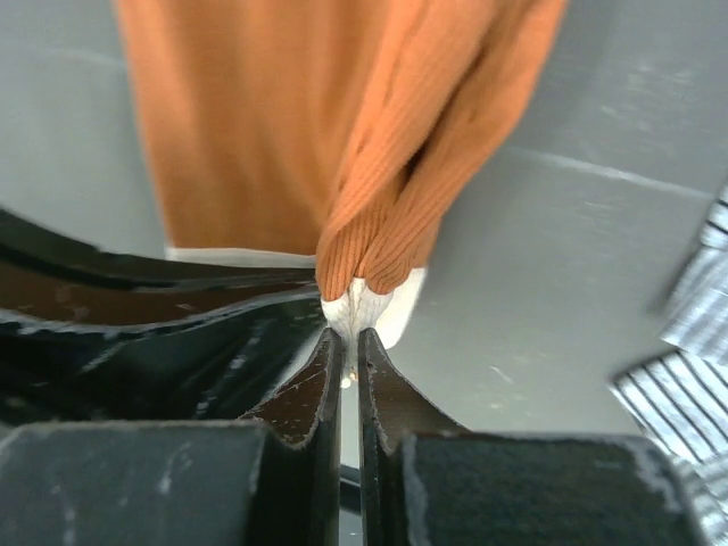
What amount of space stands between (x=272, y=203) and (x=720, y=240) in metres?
0.15

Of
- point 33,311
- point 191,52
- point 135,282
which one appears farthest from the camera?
point 191,52

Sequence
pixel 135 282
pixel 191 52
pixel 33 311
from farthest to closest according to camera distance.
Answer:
pixel 191 52 → pixel 135 282 → pixel 33 311

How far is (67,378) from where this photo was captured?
103 mm

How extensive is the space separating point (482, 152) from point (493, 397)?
11.6cm

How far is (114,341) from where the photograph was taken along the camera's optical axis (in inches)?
4.21

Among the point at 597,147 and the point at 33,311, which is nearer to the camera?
the point at 33,311

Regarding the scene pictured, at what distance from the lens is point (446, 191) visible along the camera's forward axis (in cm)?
12.0

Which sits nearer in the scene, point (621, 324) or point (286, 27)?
point (286, 27)

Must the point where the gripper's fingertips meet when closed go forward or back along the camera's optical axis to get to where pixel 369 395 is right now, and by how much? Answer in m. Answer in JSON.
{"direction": "back", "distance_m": 0.059}

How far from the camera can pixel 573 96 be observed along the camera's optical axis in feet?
0.43

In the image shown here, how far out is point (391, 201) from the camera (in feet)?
0.40

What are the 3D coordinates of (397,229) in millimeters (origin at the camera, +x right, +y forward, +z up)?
(9, 121, 13)

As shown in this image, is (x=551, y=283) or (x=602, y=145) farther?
(x=551, y=283)

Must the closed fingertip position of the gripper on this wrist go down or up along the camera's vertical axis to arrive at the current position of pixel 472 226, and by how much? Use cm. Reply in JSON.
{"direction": "up", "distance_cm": 3.8}

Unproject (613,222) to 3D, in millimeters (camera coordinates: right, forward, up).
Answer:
(82, 145, 18)

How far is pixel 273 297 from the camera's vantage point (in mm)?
143

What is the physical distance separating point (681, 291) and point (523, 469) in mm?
145

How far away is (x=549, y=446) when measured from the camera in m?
0.03

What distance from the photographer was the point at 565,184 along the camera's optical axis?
0.14 metres

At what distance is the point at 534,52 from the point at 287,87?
7.8 centimetres

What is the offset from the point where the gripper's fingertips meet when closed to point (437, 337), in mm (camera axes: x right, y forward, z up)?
(34, 37, -5)

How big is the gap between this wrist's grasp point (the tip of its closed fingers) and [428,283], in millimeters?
42

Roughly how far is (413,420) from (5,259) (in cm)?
9.8

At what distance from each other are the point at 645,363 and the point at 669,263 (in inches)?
1.66

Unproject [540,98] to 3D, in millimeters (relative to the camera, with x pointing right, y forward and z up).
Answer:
(53, 133, 54)

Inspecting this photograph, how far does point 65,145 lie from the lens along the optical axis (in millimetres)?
189
